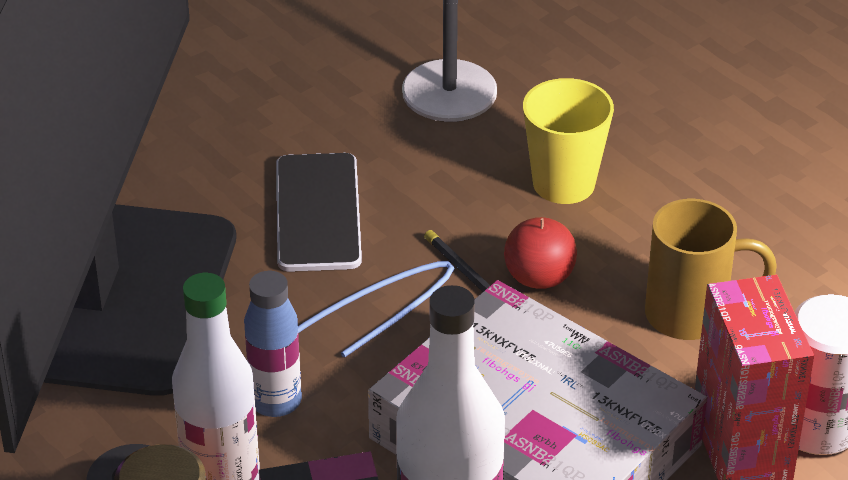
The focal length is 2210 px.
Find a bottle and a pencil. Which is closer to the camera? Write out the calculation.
Bottle: at (273, 345), depth ≈ 175.1 cm
Pencil: at (456, 260), depth ≈ 193.3 cm
Comparison: 175.1 < 193.3
Closer to the camera: bottle
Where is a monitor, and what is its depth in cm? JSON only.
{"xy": [67, 197], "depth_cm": 170.7}
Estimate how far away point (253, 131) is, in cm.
207.8
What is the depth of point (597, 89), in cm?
198.1
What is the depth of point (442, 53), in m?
2.167
